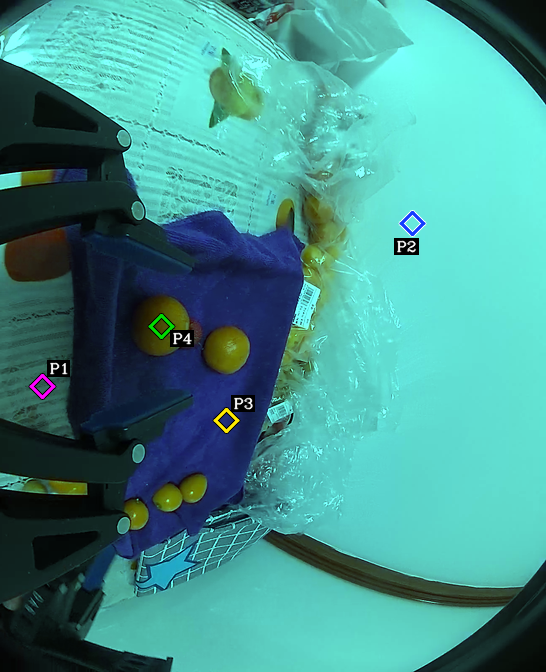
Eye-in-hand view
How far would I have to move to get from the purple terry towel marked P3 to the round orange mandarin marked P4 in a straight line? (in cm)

about 19.1 centimeters

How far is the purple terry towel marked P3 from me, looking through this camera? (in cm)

about 30.8 centimeters

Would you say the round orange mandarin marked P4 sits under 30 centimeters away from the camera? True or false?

true

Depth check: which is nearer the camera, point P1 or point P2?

point P1

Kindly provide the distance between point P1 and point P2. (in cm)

about 47.2 centimeters

